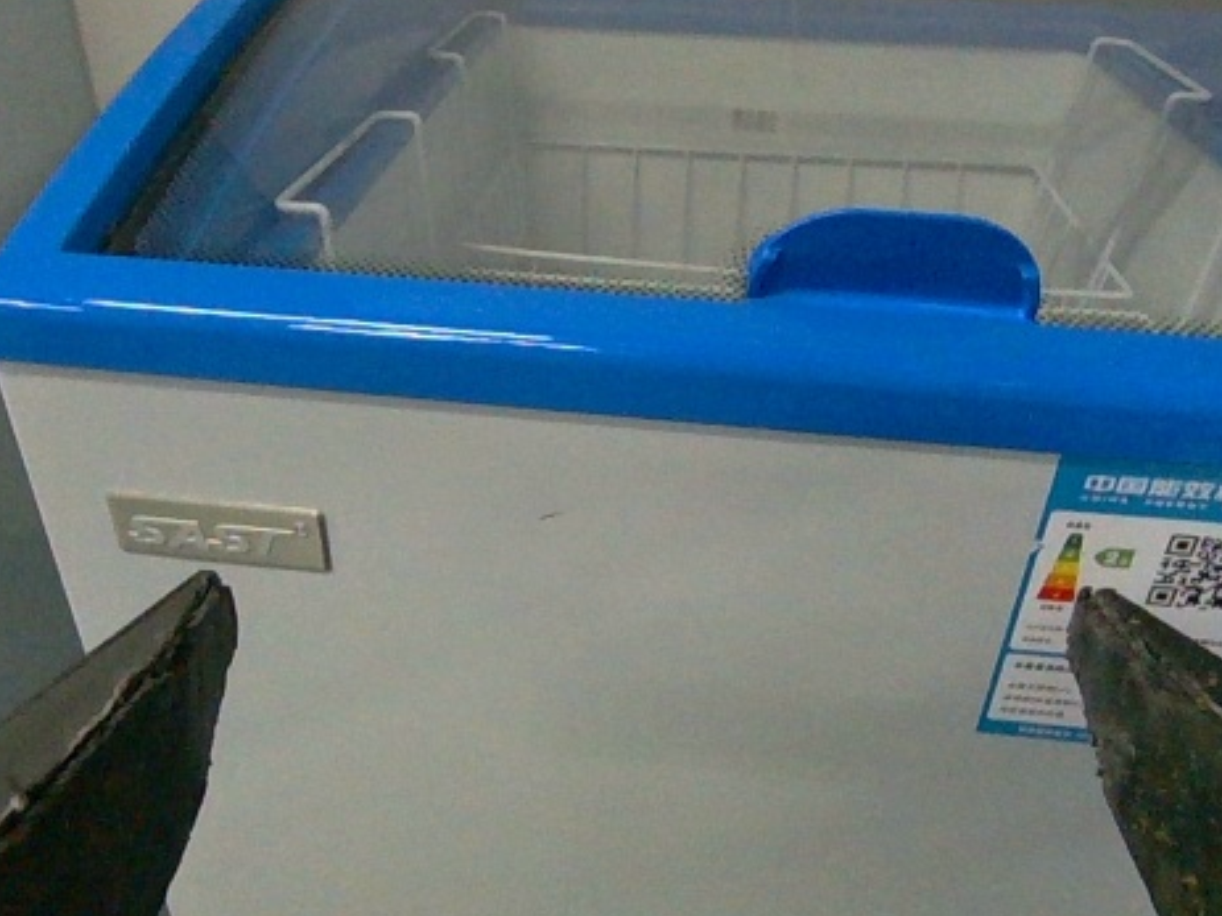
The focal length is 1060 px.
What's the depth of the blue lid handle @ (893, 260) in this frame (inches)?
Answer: 11.1 in
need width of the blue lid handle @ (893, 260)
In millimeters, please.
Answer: 25 mm
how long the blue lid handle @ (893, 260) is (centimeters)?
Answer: 7.4 cm
